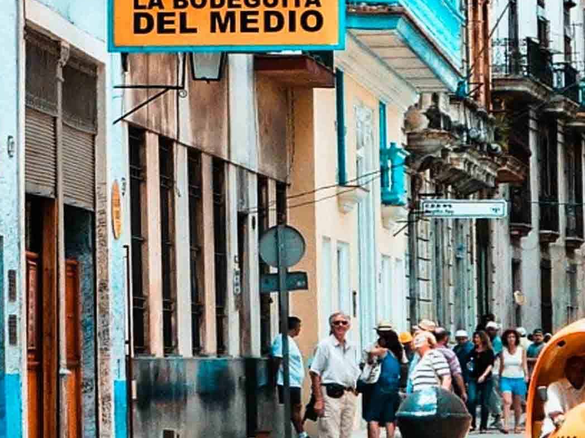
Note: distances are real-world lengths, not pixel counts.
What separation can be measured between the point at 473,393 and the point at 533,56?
17.9 metres

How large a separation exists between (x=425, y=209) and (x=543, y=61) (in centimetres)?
1433

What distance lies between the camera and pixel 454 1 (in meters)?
36.9

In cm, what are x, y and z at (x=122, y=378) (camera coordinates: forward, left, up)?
(1994, 147, -138)

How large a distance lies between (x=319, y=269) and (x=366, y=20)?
3.28 m

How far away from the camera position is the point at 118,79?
66.7 feet

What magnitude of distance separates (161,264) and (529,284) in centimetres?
2963

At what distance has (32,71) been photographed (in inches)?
697

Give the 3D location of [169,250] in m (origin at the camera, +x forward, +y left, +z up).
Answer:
(22.98, 1.22, -0.31)

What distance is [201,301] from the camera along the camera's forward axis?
24.6m

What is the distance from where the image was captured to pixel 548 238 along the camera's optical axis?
173 feet

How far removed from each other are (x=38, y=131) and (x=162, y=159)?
15.9 feet

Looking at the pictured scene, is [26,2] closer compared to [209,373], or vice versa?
[26,2]

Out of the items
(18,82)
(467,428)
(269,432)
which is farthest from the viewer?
(269,432)

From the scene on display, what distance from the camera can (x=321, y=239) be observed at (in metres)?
29.9

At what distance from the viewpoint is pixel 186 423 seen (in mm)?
22834

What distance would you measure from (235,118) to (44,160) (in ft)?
26.0

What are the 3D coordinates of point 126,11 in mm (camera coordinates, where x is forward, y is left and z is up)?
(18087, 1293, 1621)

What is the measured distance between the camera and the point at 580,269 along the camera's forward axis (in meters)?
57.4

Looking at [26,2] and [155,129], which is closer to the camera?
[26,2]

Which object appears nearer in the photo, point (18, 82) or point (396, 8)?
point (18, 82)

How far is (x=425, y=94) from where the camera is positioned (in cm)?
3969

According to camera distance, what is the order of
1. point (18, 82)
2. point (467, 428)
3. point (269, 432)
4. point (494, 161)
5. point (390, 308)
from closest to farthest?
point (467, 428)
point (18, 82)
point (269, 432)
point (390, 308)
point (494, 161)
